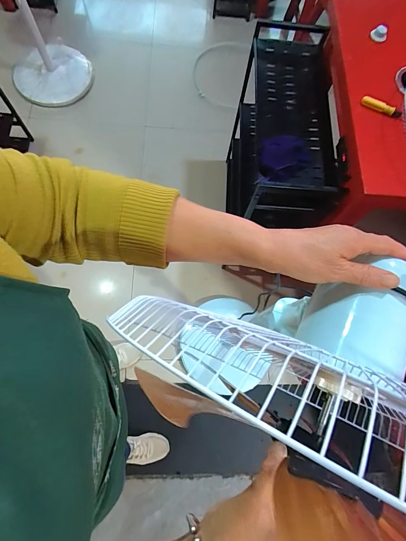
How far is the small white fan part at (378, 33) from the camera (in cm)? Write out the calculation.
Opposite edges: (381, 24), (381, 42)
Actual size ≈ 5.6 cm
Size in pixels = 42 − 24 = 18 px
Focal length ≈ 300 px
Distance = focal length × actual size / size in pixels = 300 × 5.6 / 18 = 93.3 cm
